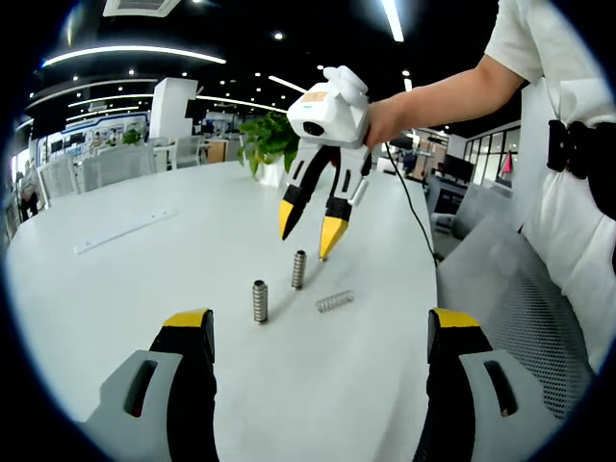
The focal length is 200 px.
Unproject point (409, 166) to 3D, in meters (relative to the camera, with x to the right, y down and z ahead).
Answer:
(2.325, -1.457, 4.571)

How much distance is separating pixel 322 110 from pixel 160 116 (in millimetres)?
6115

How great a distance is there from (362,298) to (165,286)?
0.922 ft

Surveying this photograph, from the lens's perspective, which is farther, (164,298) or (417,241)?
(417,241)

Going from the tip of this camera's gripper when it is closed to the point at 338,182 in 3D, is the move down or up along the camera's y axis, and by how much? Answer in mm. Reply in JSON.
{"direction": "up", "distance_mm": 105}

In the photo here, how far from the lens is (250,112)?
18.906ft

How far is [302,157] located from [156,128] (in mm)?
6045

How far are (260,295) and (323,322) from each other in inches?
3.46

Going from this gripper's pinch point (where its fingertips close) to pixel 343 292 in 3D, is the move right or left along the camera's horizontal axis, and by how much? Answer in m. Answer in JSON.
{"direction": "right", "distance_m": 0.034}

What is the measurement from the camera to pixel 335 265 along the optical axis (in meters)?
0.340

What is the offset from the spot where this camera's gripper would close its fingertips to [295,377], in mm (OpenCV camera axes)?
(-23, 86, 38)

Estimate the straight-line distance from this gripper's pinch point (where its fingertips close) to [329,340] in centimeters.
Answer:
11.1

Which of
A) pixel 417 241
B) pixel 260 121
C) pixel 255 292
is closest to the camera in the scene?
pixel 255 292

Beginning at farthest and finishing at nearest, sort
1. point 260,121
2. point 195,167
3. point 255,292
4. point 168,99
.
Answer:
point 168,99, point 195,167, point 260,121, point 255,292

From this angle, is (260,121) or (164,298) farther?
(260,121)

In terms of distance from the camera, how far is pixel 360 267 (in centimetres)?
34.4

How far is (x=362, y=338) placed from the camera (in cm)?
20.8

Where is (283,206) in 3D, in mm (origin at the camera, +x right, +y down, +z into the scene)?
(-40, -23, 246)

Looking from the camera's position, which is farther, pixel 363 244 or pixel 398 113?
pixel 363 244

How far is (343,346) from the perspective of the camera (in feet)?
0.637

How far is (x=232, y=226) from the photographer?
1.338 feet

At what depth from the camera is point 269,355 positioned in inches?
6.77

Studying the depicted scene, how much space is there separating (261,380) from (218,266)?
0.192 meters

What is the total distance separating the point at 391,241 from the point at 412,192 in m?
0.800

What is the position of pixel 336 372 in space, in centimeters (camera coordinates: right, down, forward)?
(2.0, 14.6, 16.4)

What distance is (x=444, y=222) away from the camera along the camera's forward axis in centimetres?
143.6

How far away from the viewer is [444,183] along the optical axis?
7.879 feet
